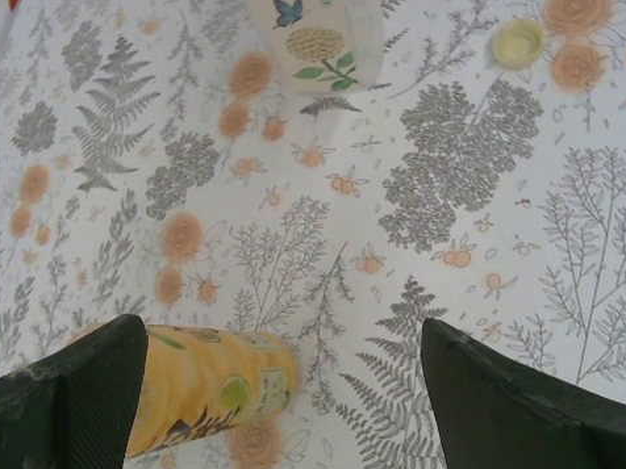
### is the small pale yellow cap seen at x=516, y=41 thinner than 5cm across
yes

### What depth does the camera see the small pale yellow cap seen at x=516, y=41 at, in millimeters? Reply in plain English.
The small pale yellow cap seen at x=516, y=41 lies at roughly 344mm from the camera.

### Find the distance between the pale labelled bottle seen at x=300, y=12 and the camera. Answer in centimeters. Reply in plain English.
The pale labelled bottle seen at x=300, y=12 has a depth from the camera of 24.1cm.

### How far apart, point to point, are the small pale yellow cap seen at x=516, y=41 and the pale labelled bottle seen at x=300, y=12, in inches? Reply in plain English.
The distance of the small pale yellow cap seen at x=516, y=41 from the pale labelled bottle seen at x=300, y=12 is about 7.3in.

